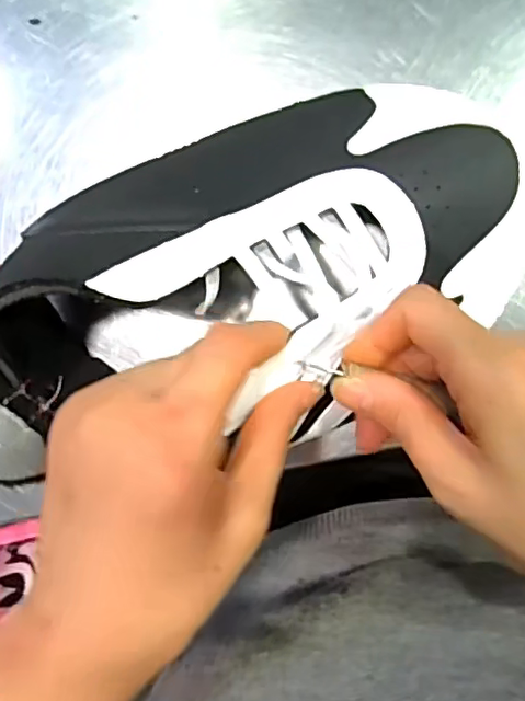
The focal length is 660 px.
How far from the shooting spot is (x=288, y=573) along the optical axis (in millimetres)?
360

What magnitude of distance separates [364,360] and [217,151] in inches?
4.68

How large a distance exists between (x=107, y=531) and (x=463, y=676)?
0.121 m

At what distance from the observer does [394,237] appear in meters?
0.264

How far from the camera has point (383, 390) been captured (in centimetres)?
23.5

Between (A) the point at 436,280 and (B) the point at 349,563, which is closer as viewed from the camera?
(A) the point at 436,280

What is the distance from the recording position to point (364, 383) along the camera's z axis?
23.8 cm

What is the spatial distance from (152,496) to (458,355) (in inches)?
4.12

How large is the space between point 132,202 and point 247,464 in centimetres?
12.2

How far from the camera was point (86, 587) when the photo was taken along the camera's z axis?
203 millimetres

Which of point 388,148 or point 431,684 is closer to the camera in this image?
point 431,684

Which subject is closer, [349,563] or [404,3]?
[404,3]

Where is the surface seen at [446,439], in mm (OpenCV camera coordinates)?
(61, 30, 216)

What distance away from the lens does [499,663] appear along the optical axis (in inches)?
8.24

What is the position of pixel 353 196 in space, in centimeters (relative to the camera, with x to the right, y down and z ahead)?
(3.7, -6.3, 26.4)

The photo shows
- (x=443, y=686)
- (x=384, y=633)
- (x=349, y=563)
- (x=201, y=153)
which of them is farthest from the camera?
(x=349, y=563)

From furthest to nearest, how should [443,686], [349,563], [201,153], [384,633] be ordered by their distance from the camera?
[349,563], [201,153], [384,633], [443,686]

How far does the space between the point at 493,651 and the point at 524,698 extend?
0.032 meters

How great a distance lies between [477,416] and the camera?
203 millimetres

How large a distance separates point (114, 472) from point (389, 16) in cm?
24.0

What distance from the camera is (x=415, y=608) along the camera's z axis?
27.0cm

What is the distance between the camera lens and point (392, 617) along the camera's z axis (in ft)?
0.868

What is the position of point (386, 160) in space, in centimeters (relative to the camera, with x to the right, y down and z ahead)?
(5.1, -7.9, 26.8)
